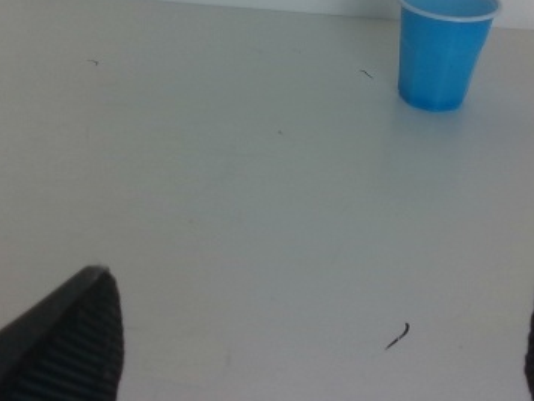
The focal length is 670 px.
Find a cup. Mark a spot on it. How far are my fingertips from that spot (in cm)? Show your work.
Where the fingertips would meet: pixel (326, 317), depth ≈ 11.9 cm
Cup: pixel (445, 47), depth ≈ 45.2 cm
Forward = object depth − fingertip depth = 45.2 − 11.9 = 33.3 cm
Right of the fingertips ≈ 10.0 cm
Down from the fingertips ≈ -9.1 cm
Distance = √(forward² + right² + down²) = √(33.3² + 10.0² + (-9.1)²) = 35.9 cm
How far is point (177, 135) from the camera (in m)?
0.45
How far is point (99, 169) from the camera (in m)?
0.41
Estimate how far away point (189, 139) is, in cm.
44.3
